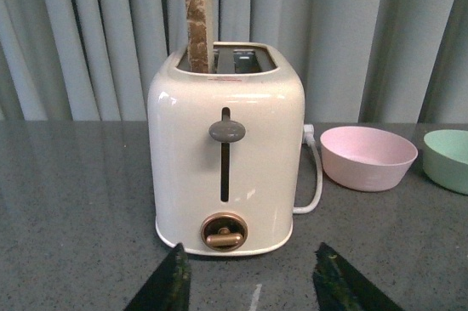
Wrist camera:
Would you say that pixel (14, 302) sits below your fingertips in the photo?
Yes.
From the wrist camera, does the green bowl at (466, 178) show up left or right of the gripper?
The green bowl at (466, 178)? right.
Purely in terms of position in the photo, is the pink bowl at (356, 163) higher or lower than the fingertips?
In the photo, the pink bowl at (356, 163) appears higher than the fingertips.
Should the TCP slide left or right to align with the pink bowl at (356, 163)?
Right!
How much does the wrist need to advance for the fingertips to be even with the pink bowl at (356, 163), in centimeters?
The pink bowl at (356, 163) is 26.7 cm ahead.
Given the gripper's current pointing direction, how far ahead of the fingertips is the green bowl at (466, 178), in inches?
10.4 in along the approach axis.
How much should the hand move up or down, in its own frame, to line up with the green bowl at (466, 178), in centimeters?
Move the gripper 13.1 cm down.
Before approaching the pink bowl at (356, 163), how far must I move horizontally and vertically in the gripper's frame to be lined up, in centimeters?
Shift 15.6 cm right and 11.2 cm down.
